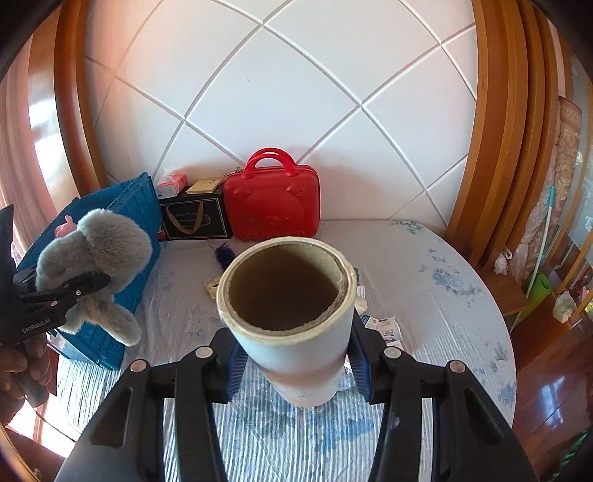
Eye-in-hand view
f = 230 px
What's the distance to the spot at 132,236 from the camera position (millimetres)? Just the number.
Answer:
162
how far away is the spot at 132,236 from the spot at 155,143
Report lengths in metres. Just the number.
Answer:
0.763
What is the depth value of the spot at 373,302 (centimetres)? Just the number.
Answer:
57.4
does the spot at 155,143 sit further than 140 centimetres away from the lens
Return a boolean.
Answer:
false
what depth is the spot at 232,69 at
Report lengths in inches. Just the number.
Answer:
21.0
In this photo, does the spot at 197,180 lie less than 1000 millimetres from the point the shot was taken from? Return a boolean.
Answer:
true
